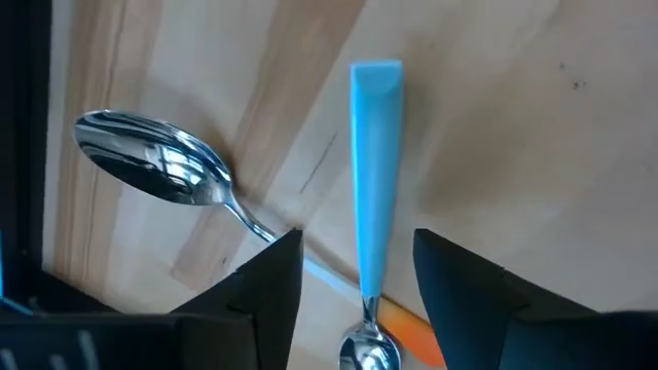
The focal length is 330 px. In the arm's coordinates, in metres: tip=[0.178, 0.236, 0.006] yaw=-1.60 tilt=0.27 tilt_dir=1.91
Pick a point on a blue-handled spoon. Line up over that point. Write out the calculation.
Blue-handled spoon: pixel (372, 185)
Going straight down, the gripper lands at: (364, 237)
Gap right in the image ≈ 0.002 m
Gap up in the image ≈ 0.021 m
Image right, in the arm's axes = (cos(yaw), sin(yaw)) = (cos(-1.60), sin(-1.60)) = (-0.029, -1.000)
Image up, in the arm's axes = (-sin(yaw), cos(yaw)) = (1.000, -0.029)
Move = gap right × image right + gap up × image up = 0.002 × (-0.029, -1.000) + 0.021 × (1.000, -0.029) = (0.021, -0.003) m
Target = tip + move = (0.178, 0.236) + (0.021, -0.003) = (0.199, 0.233) m
Length of the move = √(0.021² + (-0.003)²) = 0.021 m
Lined up before the move (within 0.02 m)? 0.021 ≥ 0.02, so no
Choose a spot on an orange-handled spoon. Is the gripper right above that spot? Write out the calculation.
Orange-handled spoon: pixel (417, 337)
Going straight down, the gripper lands at: (364, 237)
Gap right in the image ≈ 0.024 m
Gap up in the image ≈ -0.052 m
Image right, in the arm's axes = (cos(yaw), sin(yaw)) = (cos(-1.60), sin(-1.60)) = (-0.029, -1.000)
Image up, in the arm's axes = (-sin(yaw), cos(yaw)) = (1.000, -0.029)
Move = gap right × image right + gap up × image up = 0.024 × (-0.029, -1.000) + (-0.052) × (1.000, -0.029) = (-0.053, -0.022) m
Target = tip + move = (0.178, 0.236) + (-0.053, -0.022) = (0.125, 0.214) m
Length of the move = √((-0.053)² + (-0.022)²) = 0.057 m
Lined up (within 0.02 m)? 0.057 ≥ 0.02, so no
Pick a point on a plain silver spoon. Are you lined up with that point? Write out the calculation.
Plain silver spoon: pixel (154, 163)
Going straight down, the gripper lands at: (364, 237)
Gap right in the image ≈ -0.073 m
Gap up in the image ≈ 0.023 m
Image right, in the arm's axes = (cos(yaw), sin(yaw)) = (cos(-1.60), sin(-1.60)) = (-0.029, -1.000)
Image up, in the arm's axes = (-sin(yaw), cos(yaw)) = (1.000, -0.029)
Move = gap right × image right + gap up × image up = -0.073 × (-0.029, -1.000) + 0.023 × (1.000, -0.029) = (0.025, 0.072) m
Target = tip + move = (0.178, 0.236) + (0.025, 0.072) = (0.203, 0.308) m
Length of the move = √(0.025² + 0.072²) = 0.076 m
Lined up (within 0.02 m)? 0.076 ≥ 0.02, so no
